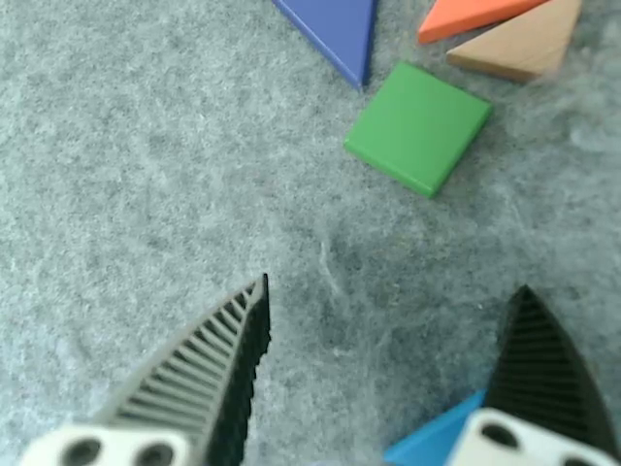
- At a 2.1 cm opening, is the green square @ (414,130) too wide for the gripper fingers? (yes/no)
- Yes
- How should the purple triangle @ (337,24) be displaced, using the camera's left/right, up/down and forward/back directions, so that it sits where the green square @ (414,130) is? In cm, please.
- Right: 2.4 cm, down: 4.1 cm and back: 1.4 cm
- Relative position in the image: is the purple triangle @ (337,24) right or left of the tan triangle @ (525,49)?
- Left
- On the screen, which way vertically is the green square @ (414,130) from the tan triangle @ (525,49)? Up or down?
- Down
